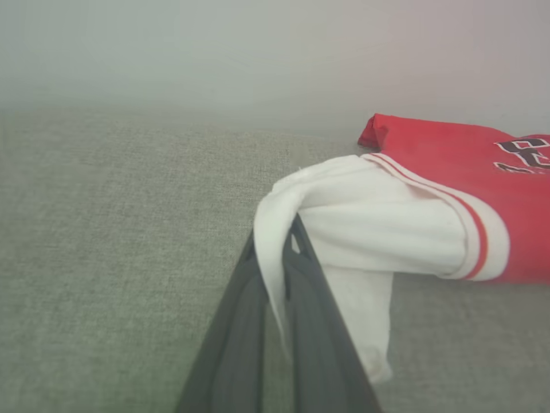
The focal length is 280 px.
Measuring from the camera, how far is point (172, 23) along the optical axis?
29.3 cm

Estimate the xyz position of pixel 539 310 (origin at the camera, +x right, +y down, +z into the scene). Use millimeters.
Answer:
(162, 64, 160)

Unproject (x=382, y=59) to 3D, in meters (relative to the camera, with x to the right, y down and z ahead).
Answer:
(0.121, -0.165, 0.303)

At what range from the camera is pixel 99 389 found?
4.46 inches

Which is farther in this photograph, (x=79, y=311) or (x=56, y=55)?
(x=56, y=55)

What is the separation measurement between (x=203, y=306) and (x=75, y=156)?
0.456 ft

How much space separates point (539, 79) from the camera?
299 mm

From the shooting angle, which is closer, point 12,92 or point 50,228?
point 50,228

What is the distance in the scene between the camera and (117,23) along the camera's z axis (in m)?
0.30

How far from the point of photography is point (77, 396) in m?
0.11

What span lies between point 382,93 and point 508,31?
13.8cm

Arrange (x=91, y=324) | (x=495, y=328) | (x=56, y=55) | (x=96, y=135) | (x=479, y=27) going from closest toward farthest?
(x=91, y=324)
(x=495, y=328)
(x=96, y=135)
(x=479, y=27)
(x=56, y=55)

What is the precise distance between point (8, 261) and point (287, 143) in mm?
189

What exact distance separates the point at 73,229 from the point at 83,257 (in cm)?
2.0

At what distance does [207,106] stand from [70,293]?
291 mm

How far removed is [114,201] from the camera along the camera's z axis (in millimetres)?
170

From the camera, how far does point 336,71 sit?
31.8cm

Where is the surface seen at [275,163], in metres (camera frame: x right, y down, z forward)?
(0.000, -0.033, 0.214)

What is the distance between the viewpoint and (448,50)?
0.29 meters

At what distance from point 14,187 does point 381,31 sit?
0.34m

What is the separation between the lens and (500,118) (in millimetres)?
346

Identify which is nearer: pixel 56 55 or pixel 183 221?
pixel 183 221

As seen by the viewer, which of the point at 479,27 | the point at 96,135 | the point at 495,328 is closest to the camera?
the point at 495,328
